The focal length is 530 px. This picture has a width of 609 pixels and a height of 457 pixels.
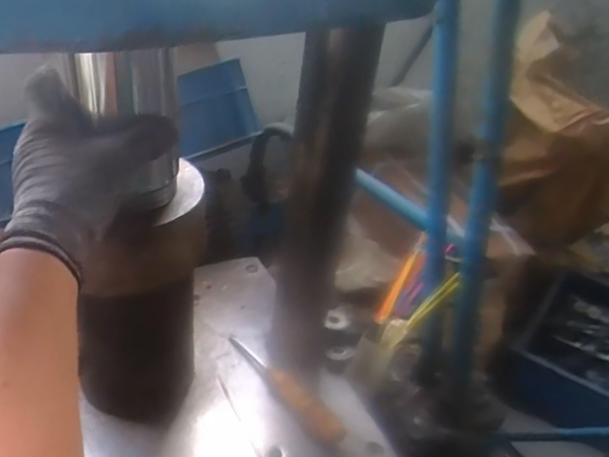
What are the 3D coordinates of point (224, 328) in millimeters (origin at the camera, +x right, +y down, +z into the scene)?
(-105, 130, 677)

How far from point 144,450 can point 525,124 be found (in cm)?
92.3

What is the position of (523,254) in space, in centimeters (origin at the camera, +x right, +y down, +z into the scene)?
(42.0, 5.2, 108.6)

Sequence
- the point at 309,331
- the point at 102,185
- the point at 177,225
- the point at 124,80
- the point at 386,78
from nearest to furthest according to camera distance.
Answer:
1. the point at 102,185
2. the point at 124,80
3. the point at 177,225
4. the point at 309,331
5. the point at 386,78

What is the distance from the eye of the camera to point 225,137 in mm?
763

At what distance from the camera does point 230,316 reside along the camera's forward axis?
69.2 cm

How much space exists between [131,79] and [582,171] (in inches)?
36.58

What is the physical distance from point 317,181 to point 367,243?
0.41m

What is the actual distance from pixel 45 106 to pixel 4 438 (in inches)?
9.87

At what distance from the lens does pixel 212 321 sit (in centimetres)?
68.4

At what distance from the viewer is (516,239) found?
3.579 ft

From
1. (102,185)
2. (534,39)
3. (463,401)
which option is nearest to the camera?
(102,185)

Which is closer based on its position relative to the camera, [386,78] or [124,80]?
[124,80]

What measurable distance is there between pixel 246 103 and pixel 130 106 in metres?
0.38

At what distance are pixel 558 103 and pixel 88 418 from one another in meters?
0.93

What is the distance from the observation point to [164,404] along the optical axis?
0.54 m

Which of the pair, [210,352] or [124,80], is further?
[210,352]

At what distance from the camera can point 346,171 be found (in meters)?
0.51

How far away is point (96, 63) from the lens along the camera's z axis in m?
0.36

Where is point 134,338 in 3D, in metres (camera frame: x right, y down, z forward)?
(-0.169, 0.109, 0.504)

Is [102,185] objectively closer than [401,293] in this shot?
Yes

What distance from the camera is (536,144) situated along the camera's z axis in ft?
3.55

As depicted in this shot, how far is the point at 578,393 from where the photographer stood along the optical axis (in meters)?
1.08
